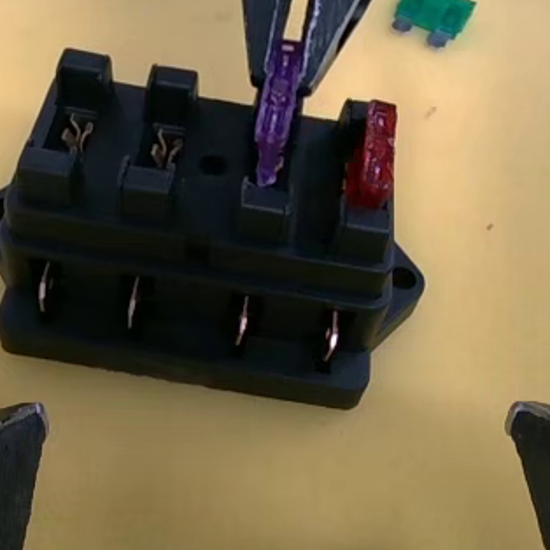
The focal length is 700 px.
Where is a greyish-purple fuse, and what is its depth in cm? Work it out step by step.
Pixel: (277, 114)
Edges: (264, 187), (288, 40)
Apparent size = √((288 − 264)² + (187 − 40)²) = 149 px
Actual size ≈ 2.2 cm
Distance = focal length × actual size / apparent size = 700 × 2.2 / 149 = 10.3 cm
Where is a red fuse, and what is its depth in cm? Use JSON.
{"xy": [372, 155], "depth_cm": 11.1}
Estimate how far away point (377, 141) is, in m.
0.112
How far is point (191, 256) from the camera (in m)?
0.115
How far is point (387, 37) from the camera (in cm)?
18.1
